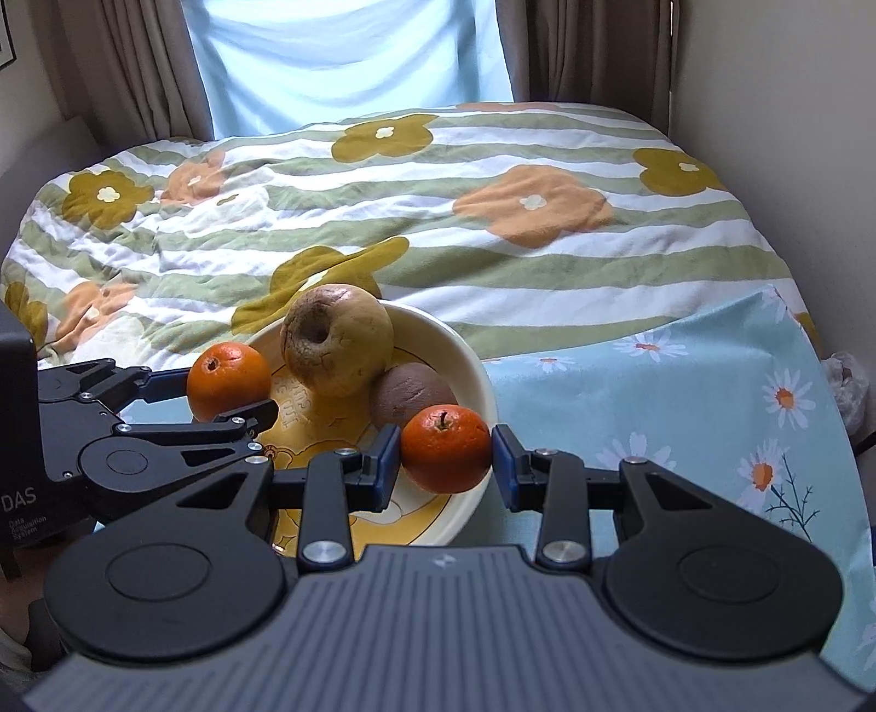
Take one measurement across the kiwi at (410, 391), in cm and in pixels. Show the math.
Physical size ~ 4.6 cm
Edges: (370, 409), (443, 377)
Apparent size = sqrt((443 - 370)**2 + (409 - 377)**2) = 80 px
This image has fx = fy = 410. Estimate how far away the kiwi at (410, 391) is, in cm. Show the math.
Depth = focal length * physical size / apparent size = 410 * 4.6 / 80 = 23.6 cm
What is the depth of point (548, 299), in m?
0.555
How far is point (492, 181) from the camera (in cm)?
76.5
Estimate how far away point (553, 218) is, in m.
0.659
